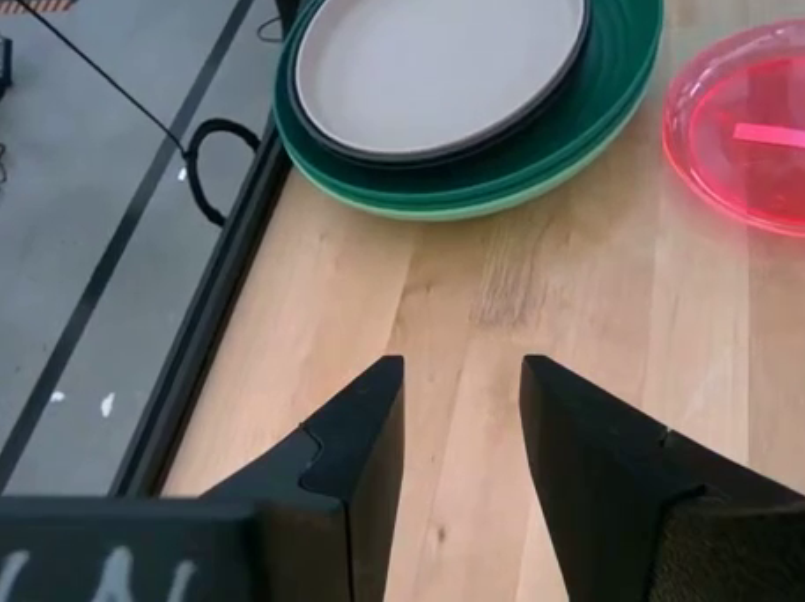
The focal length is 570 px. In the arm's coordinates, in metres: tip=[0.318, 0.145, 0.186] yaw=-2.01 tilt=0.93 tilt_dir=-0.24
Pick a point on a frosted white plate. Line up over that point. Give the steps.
Frosted white plate: at (437, 46)
Where the gripper would land: (546, 542)
Gap right in the picture ≈ -0.028 m
Gap up in the picture ≈ 0.295 m
Picture right, in the arm's axes = (cos(yaw), sin(yaw)) = (cos(-2.01), sin(-2.01)) = (-0.425, -0.905)
Picture up, in the arm's axes = (-sin(yaw), cos(yaw)) = (0.905, -0.425)
Move = gap right · picture right + gap up · picture up = -0.028 · (-0.425, -0.905) + 0.295 · (0.905, -0.425) = (0.279, -0.100) m
Target = tip + move = (0.318, 0.145) + (0.279, -0.100) = (0.597, 0.045) m
Distance to move = √(0.279² + (-0.100)²) = 0.296 m
Already lined up (within 0.02 m)? 0.296 ≥ 0.02, so no
